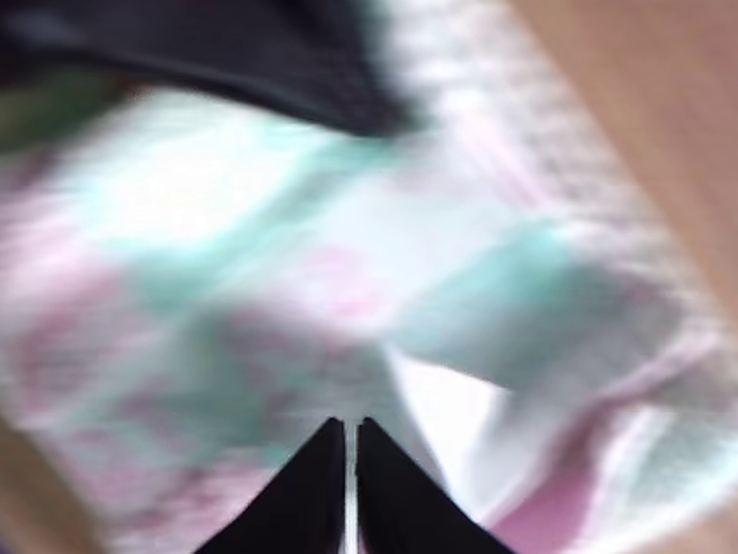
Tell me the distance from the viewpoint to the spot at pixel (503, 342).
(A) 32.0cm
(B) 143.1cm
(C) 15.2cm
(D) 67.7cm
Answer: (C) 15.2cm
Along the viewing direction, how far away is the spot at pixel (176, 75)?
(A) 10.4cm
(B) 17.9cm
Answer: (A) 10.4cm
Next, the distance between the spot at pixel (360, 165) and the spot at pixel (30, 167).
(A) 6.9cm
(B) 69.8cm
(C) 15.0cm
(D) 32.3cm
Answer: (A) 6.9cm
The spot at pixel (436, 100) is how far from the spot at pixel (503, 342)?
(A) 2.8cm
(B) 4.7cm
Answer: (B) 4.7cm
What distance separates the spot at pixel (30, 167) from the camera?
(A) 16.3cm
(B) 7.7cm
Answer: (A) 16.3cm
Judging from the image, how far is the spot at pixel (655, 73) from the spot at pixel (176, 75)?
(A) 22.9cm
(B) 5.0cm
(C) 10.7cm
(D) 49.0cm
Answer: (C) 10.7cm
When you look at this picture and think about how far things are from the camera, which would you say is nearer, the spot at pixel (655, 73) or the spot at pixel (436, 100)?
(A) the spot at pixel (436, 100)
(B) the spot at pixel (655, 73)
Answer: (A) the spot at pixel (436, 100)
